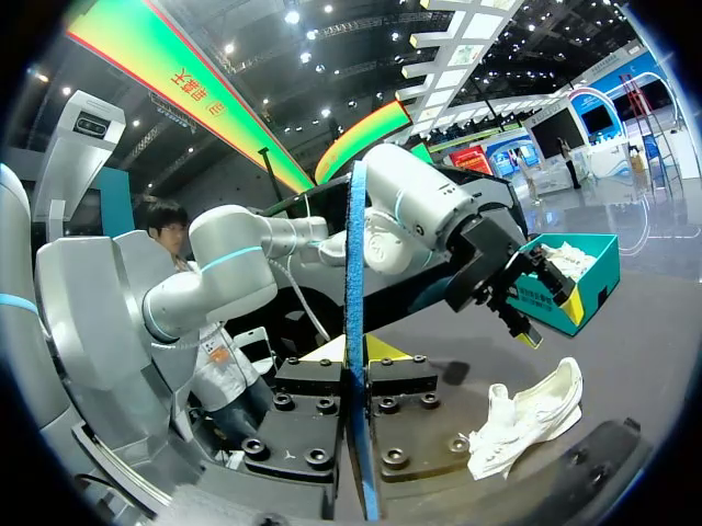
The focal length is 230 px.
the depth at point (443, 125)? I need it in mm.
approx. 7070 mm
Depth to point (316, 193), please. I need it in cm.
approx. 268.2 cm
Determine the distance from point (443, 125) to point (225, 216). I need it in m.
approx. 8.846 m
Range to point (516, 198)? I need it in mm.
approx. 2564 mm
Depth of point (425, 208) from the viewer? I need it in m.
approx. 0.285 m
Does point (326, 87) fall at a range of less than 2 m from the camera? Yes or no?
no
